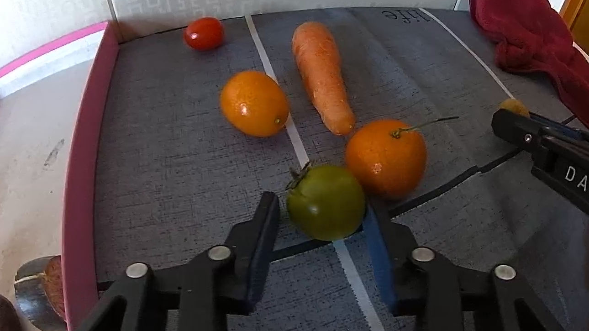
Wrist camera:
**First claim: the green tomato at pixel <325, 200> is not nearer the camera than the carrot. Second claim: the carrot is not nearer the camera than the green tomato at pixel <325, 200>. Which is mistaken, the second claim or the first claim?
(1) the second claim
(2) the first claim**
(2)

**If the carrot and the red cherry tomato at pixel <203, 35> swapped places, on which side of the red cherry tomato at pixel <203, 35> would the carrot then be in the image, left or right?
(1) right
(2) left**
(2)

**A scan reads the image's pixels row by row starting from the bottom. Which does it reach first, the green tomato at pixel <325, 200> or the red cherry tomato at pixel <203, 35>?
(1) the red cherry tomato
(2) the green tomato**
(2)

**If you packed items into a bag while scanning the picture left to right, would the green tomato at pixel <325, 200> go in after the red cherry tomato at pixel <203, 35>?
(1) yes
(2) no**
(1)

